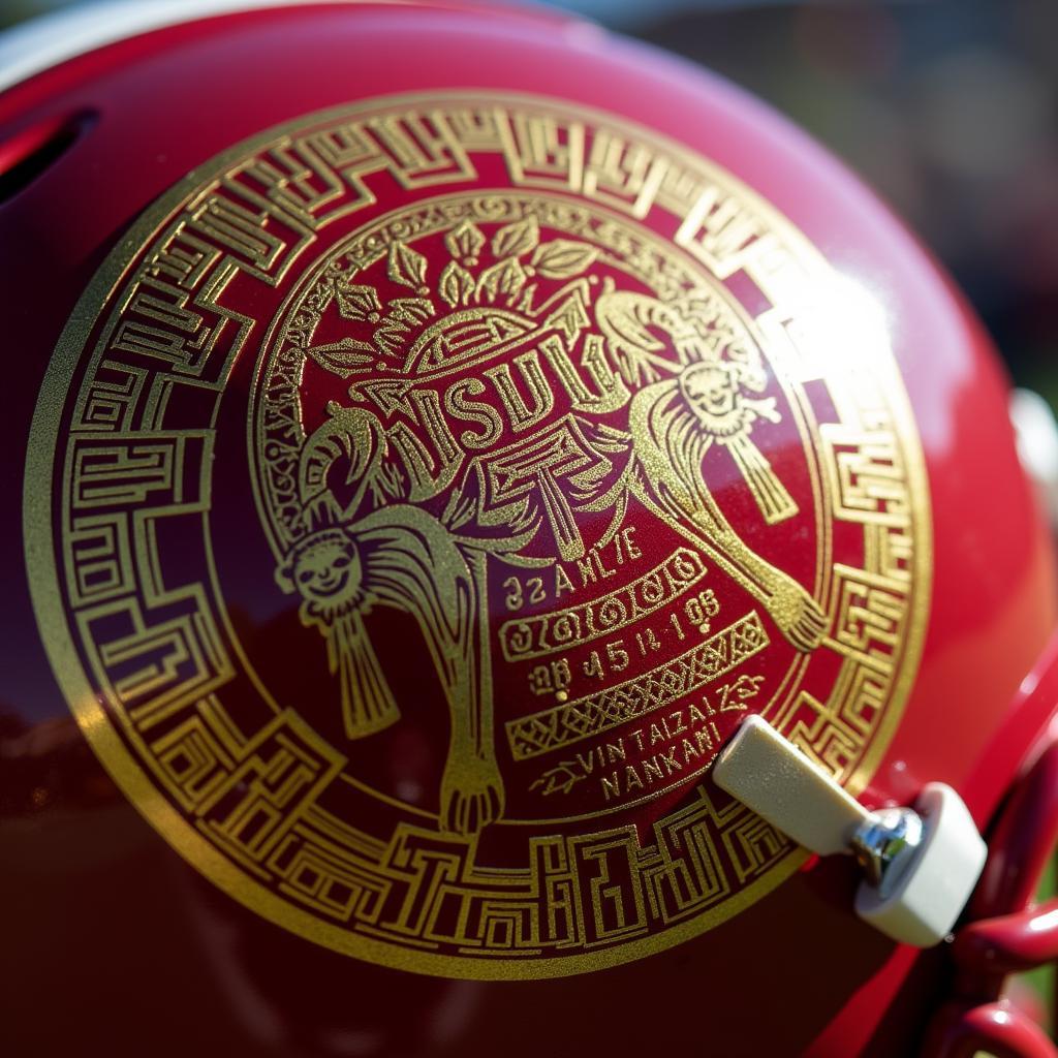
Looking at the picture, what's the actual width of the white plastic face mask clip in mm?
Approximately 20mm.

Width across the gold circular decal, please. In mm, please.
It measures about 120mm.

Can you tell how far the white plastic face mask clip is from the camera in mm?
About 268mm from the camera.

